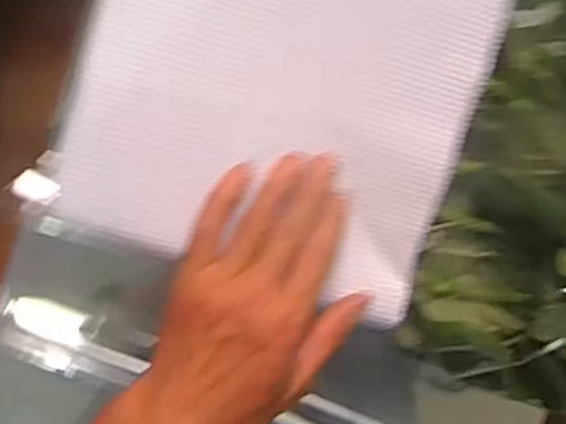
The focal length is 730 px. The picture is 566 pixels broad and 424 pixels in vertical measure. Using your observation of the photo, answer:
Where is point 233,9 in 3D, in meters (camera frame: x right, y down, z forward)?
(-0.026, -0.106, 0.378)

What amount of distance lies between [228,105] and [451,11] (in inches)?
5.15

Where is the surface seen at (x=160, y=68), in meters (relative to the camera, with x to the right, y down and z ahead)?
(-0.064, -0.075, 0.375)

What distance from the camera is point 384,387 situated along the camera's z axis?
89.1cm

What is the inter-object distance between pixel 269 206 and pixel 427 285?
11.9cm

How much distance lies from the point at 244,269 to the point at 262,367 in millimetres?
50

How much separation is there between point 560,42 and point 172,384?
0.971ft

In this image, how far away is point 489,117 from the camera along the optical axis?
421mm

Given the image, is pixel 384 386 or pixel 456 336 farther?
pixel 384 386

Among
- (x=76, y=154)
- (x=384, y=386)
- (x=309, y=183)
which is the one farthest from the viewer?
(x=384, y=386)

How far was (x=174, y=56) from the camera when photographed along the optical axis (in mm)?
376

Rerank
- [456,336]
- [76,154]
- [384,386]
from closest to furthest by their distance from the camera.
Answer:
[76,154] < [456,336] < [384,386]

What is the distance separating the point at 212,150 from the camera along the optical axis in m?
0.393

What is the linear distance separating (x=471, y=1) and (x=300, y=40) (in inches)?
3.76

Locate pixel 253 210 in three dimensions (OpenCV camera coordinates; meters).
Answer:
(-0.016, -0.001, 0.397)

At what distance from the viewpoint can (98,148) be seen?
1.218ft

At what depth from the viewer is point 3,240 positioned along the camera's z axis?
554 millimetres

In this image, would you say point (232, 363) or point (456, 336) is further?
point (456, 336)

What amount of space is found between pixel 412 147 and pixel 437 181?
0.026 m

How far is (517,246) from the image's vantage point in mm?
448

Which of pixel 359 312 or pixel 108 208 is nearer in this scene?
pixel 108 208

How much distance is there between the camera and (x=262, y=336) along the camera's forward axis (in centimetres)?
37.3

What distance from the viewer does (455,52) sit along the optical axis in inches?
16.04
